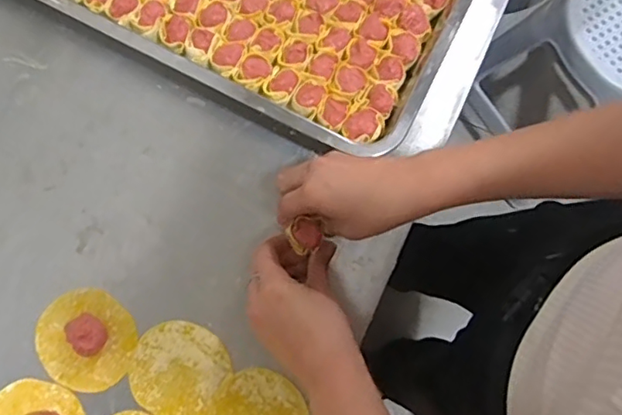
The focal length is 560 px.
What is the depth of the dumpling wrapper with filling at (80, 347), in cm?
47.5
